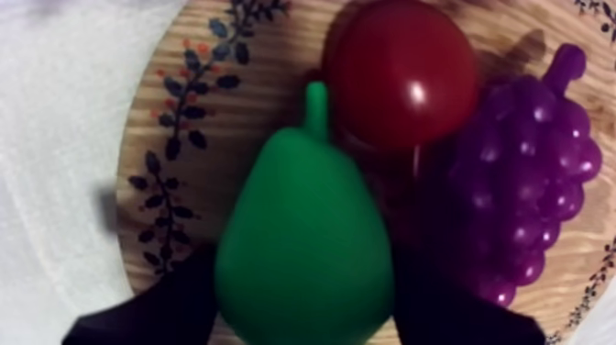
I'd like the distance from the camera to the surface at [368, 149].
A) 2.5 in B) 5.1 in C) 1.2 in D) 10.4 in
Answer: B
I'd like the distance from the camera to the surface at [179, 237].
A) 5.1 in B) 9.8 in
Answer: A
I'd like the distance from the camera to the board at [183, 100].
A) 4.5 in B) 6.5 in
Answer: A
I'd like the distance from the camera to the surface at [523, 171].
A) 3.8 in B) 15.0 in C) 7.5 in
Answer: A
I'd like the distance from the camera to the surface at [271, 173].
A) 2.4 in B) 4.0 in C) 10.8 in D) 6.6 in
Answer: B
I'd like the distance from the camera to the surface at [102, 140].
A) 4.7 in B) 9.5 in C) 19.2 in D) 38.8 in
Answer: A
